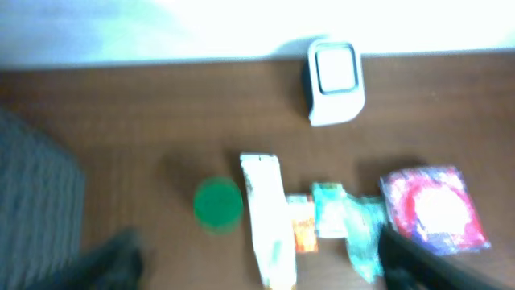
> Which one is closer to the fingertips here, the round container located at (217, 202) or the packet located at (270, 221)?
Closest is the round container.
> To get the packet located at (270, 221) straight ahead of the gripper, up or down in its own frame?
For pointing at the packet located at (270, 221), the required vertical shift in gripper coordinates is down.
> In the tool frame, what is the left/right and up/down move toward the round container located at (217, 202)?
The gripper should go 53 mm left and 145 mm down.
